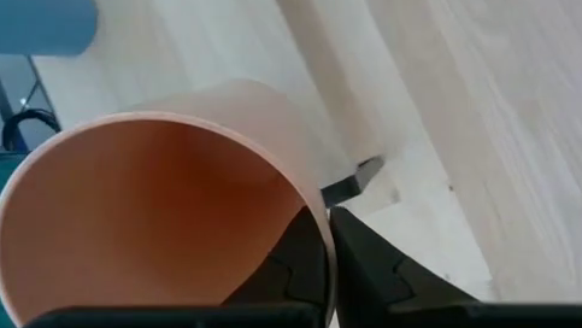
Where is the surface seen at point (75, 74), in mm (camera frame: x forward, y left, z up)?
(297, 166, 69)

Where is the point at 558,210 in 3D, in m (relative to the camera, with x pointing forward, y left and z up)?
(0.335, -0.231, -0.040)

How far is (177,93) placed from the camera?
0.272 metres

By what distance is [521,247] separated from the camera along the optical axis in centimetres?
34.6

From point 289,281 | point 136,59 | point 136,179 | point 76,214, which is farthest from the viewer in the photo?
point 136,59

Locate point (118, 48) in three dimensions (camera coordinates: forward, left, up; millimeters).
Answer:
(283, 126, 84)

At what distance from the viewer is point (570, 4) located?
32.0 centimetres

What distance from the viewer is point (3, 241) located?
92 mm

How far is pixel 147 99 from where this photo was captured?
279 millimetres

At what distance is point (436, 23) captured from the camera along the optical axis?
0.352 meters

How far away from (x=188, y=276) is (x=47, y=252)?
0.047 metres

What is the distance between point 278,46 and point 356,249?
0.631ft

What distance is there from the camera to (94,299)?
114 millimetres

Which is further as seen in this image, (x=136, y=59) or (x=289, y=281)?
(x=136, y=59)

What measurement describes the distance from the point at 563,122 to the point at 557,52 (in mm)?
59

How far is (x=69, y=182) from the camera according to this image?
106mm

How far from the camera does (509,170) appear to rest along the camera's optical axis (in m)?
0.344

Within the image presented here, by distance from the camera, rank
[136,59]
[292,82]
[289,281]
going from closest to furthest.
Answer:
[289,281]
[292,82]
[136,59]

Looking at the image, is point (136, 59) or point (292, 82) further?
point (136, 59)

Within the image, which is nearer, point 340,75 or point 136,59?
point 136,59

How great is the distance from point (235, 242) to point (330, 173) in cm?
10.2

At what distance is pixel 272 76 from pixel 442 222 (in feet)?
0.726

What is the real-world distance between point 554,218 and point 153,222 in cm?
34.0
